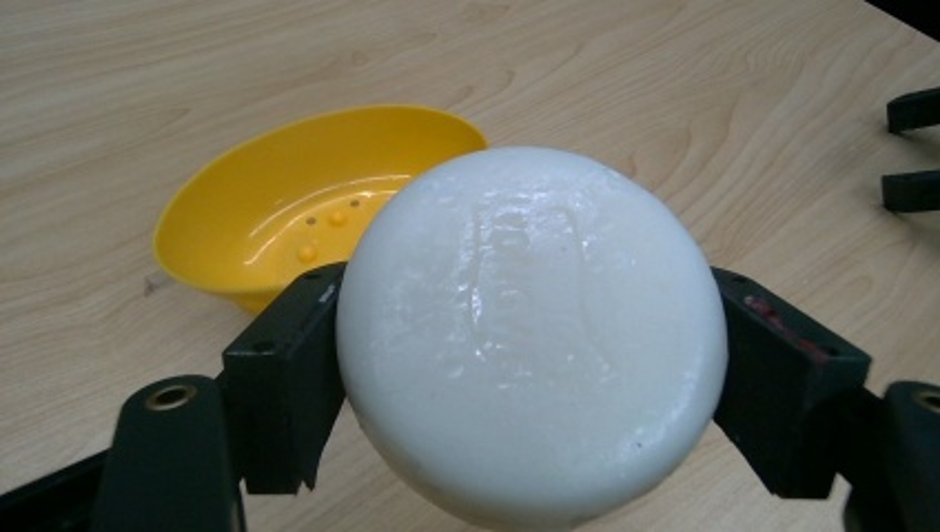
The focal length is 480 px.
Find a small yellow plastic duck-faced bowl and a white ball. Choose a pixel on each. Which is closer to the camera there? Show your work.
Small yellow plastic duck-faced bowl: pixel (264, 218), depth ≈ 19.7 cm
White ball: pixel (530, 320), depth ≈ 7.2 cm
Depths: 7.2 < 19.7
Closer to the camera: white ball
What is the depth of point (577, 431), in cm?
6.6
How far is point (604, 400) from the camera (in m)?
0.068
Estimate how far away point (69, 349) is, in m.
0.191
